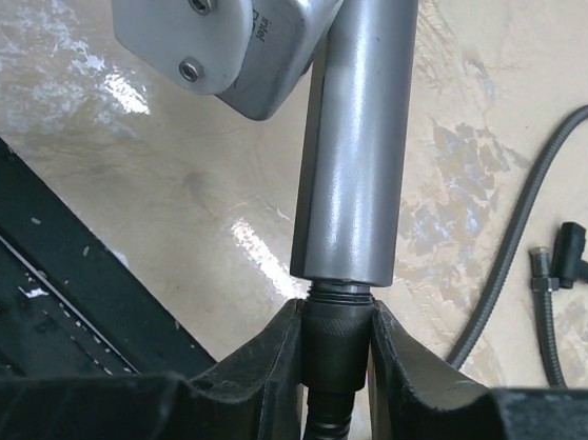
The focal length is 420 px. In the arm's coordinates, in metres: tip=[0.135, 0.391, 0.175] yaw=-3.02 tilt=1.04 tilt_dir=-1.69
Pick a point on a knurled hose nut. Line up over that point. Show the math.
Knurled hose nut: at (337, 339)
Going straight down, the gripper lands at: (336, 308)
Error right in the picture ≈ -0.008 m
Error up in the picture ≈ -0.009 m
Picture right, in the arm's axes = (cos(yaw), sin(yaw)) = (cos(-3.02), sin(-3.02)) = (-0.993, -0.121)
Picture up, in the arm's axes = (-sin(yaw), cos(yaw)) = (0.121, -0.993)
Move = error right * picture right + error up * picture up = -0.008 * (-0.993, -0.121) + (-0.009) * (0.121, -0.993) = (0.007, 0.010) m
Target = tip + move = (0.135, 0.391) + (0.007, 0.010) = (0.142, 0.401) m
Distance to move = sqrt(0.007^2 + 0.010^2) = 0.012 m
Lined up before moving (within 0.02 m)? 0.012 < 0.02, so yes
